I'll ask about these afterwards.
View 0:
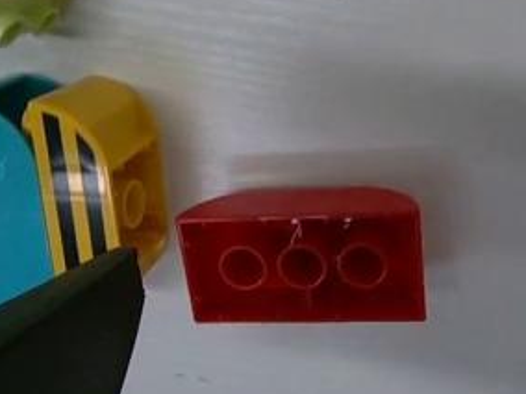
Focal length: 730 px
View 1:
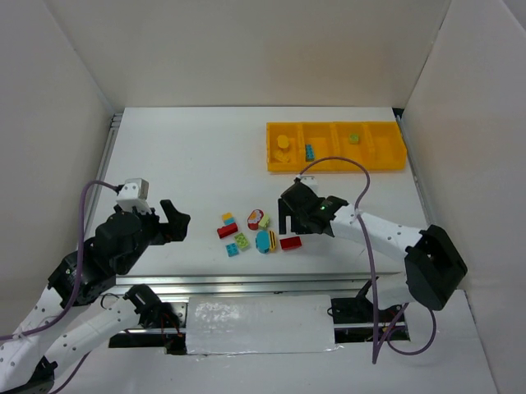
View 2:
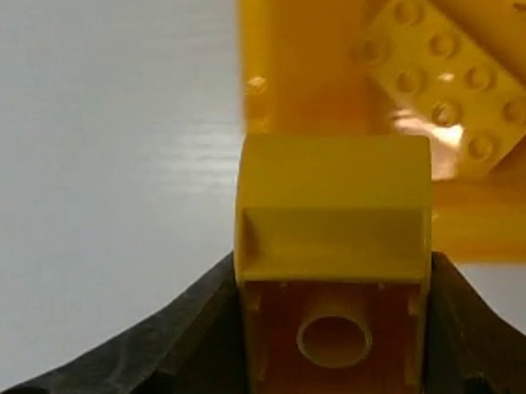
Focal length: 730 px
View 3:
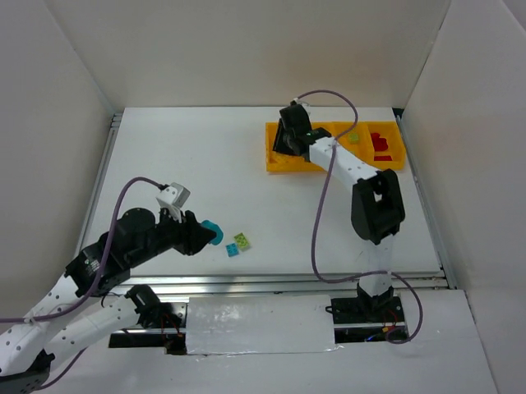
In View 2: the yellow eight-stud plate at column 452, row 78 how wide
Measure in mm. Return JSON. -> {"estimate_mm": 29}
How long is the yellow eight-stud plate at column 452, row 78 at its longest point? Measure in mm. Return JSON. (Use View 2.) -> {"estimate_mm": 62}
